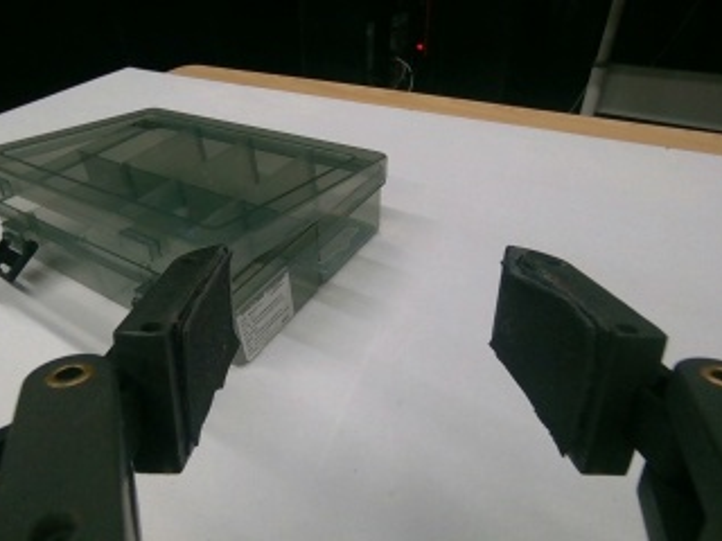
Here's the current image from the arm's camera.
* **the spot at pixel (260,118) range from camera (inches):** 17.9
* **the spot at pixel (50,188) depth value (inches):** 9.0
* **nearer to lens (the spot at pixel (612,109) / the spot at pixel (238,472)):** spot at pixel (238,472)
* **the spot at pixel (262,134) depth (from camera) (inches):** 12.2
* **excess range of the spot at pixel (454,143) relative to the spot at pixel (73,350) (inches):** 6.6
